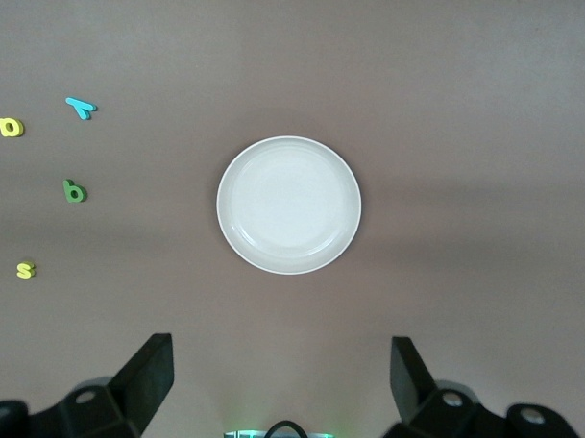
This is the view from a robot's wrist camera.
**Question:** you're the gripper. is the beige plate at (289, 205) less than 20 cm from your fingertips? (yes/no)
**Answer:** no

